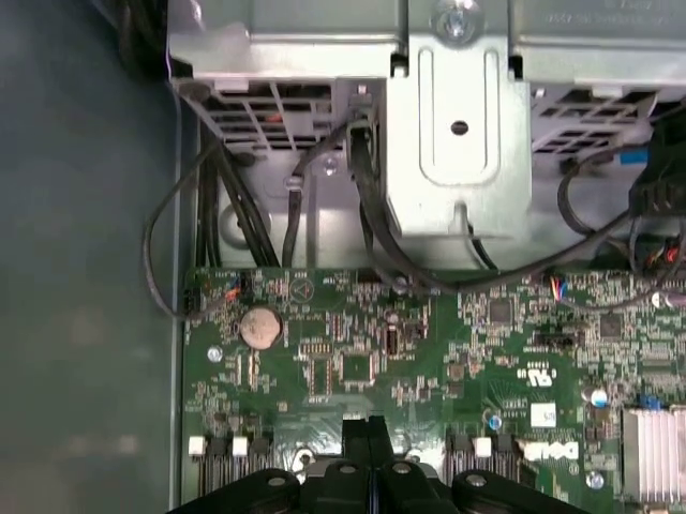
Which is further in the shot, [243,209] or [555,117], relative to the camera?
[243,209]

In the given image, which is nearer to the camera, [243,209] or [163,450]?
[163,450]

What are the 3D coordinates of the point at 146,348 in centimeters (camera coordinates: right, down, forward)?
(-8.3, 3.7, 18.1)

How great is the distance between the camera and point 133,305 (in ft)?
0.555

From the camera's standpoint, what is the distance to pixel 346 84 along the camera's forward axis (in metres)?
0.147

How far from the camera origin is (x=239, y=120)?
0.184 meters

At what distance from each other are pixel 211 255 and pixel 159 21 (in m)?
0.118

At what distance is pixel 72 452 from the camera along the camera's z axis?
5.13 inches

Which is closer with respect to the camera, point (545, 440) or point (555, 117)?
point (555, 117)

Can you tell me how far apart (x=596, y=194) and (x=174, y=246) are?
9.04 inches

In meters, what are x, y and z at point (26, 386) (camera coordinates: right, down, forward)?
(-0.083, 0.033, 0.110)

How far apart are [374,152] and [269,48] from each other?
0.050 m

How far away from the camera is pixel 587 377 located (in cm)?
21.8

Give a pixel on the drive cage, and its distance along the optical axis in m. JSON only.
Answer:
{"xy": [461, 129], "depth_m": 0.142}

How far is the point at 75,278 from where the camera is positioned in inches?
5.19

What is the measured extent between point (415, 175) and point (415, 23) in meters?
0.051

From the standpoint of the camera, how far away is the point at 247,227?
22.9 cm

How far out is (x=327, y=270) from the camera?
8.64 inches
